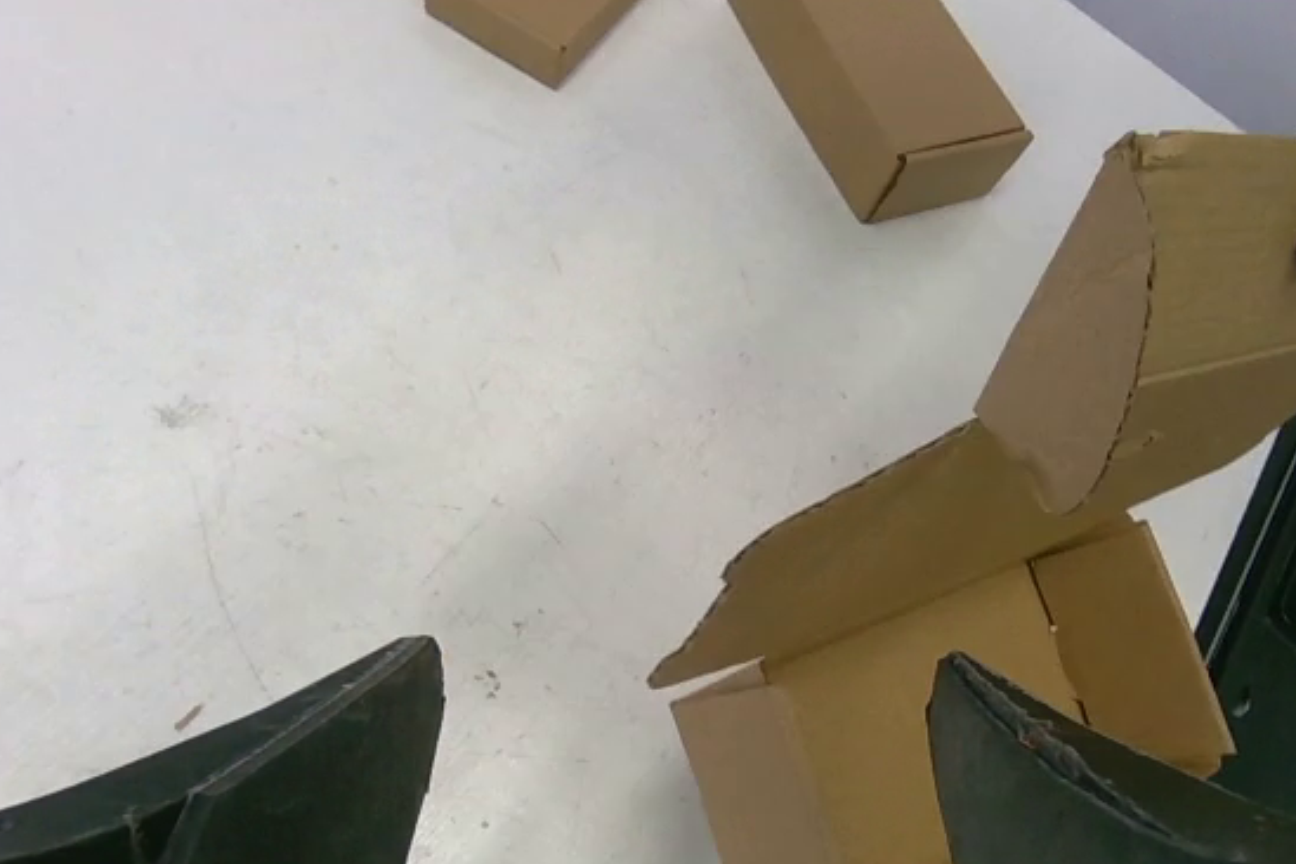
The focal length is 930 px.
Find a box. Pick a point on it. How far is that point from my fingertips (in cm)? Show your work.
Where the fingertips would meet: pixel (681, 667), depth ≈ 14.9 cm
Box: pixel (914, 131), depth ≈ 48.8 cm
Ahead = object depth - fingertip depth = 48.8 - 14.9 = 33.9 cm
Right of the fingertips ≈ 11.2 cm
Down from the fingertips ≈ -24.4 cm
Straight-line distance = √(ahead² + right² + down²) = √(33.9² + 11.2² + (-24.4)²) = 43.2 cm
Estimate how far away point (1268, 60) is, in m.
0.66
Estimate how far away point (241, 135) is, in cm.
44.1
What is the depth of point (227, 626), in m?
0.36
